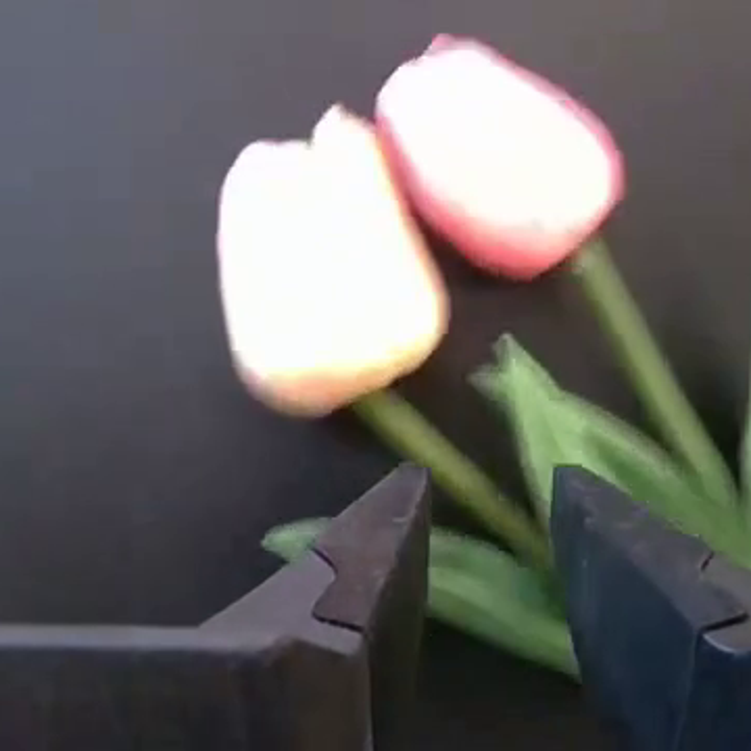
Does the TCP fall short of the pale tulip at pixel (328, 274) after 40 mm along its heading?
no
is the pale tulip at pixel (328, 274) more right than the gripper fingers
no
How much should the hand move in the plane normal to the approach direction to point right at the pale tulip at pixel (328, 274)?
29 mm to the left, 33 mm up
